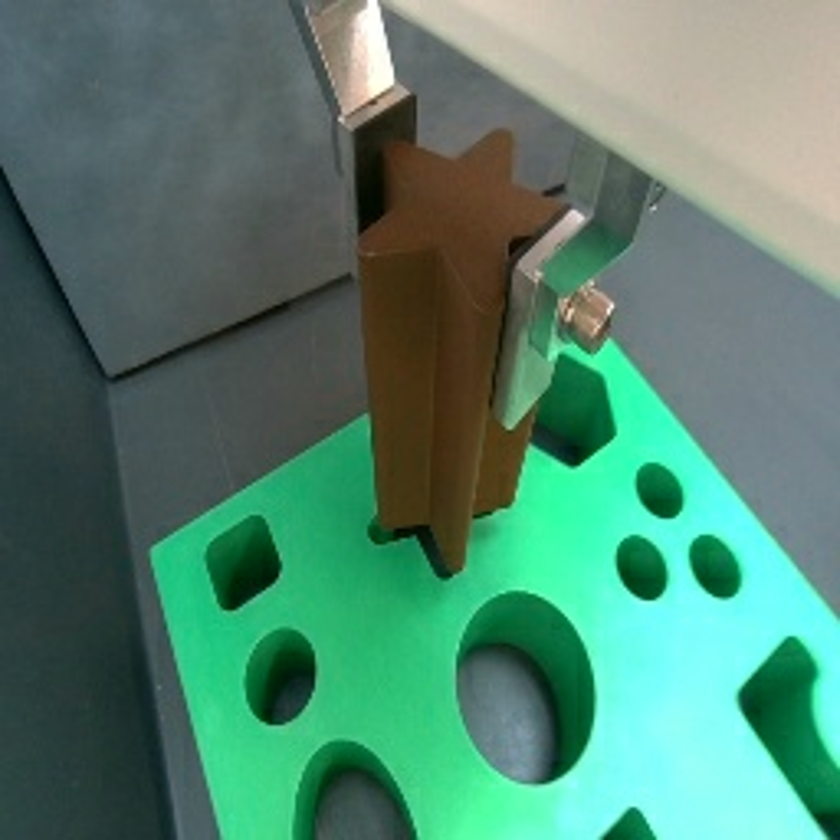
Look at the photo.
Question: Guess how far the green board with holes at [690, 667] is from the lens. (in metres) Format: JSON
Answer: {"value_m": 0.194}

